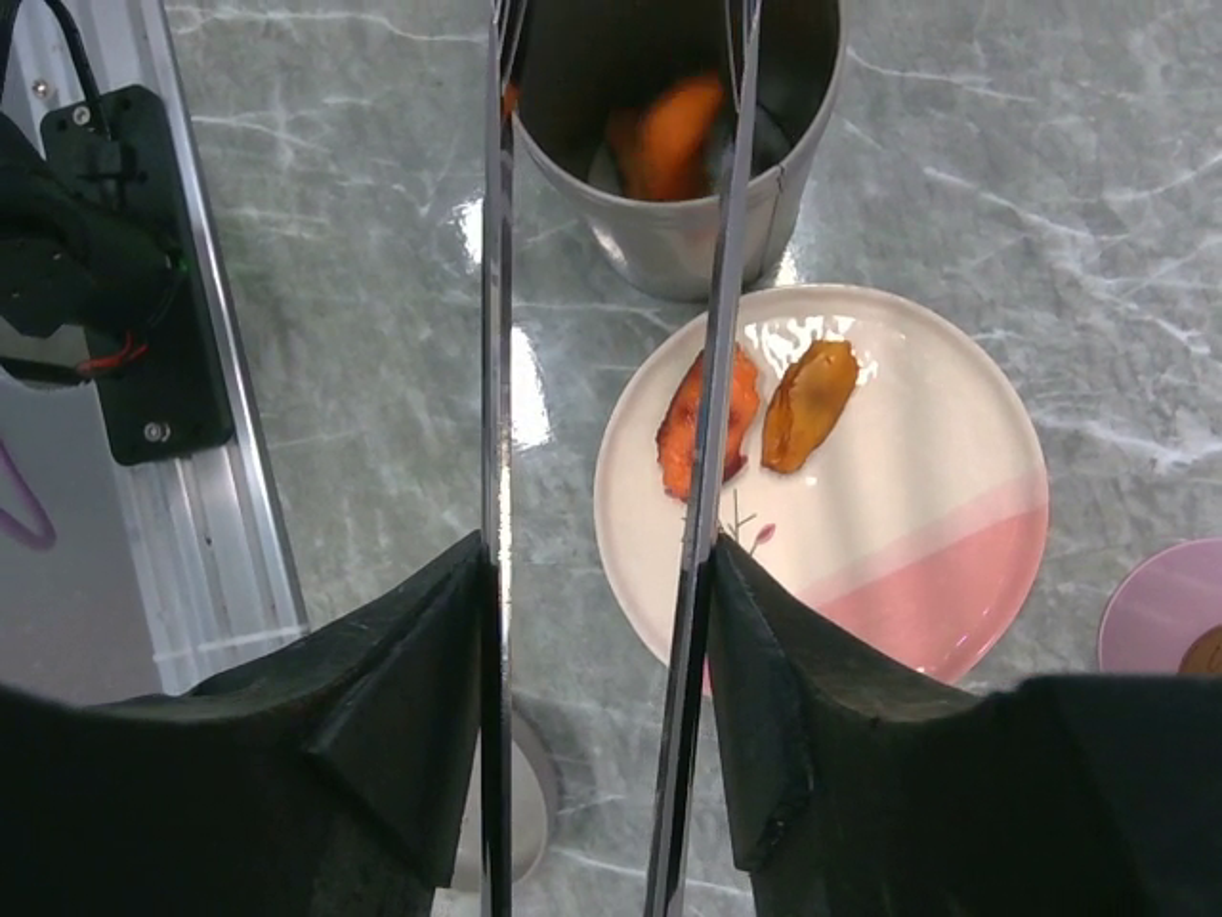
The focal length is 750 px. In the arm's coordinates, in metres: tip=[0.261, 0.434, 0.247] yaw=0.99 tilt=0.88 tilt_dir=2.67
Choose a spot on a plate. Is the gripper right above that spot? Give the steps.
Plate: pixel (909, 530)
Going straight down, the gripper lands at: (678, 491)
Error right in the picture ~ 0.109 m
Error up in the picture ~ -0.018 m
Picture right, in the arm's axes = (cos(yaw), sin(yaw)) = (cos(0.99), sin(0.99)) = (0.549, 0.836)
Picture up, in the arm's axes = (-sin(yaw), cos(yaw)) = (-0.836, 0.549)
Move = error right * picture right + error up * picture up = 0.109 * (0.549, 0.836) + (-0.018) * (-0.836, 0.549) = (0.075, 0.081) m
Goal = tip + move = (0.261, 0.434) + (0.075, 0.081) = (0.336, 0.515) m
Length of the move = sqrt(0.075**2 + 0.081**2) = 0.110 m
Lined up (within 0.02 m)? 0.110 >= 0.02, so no
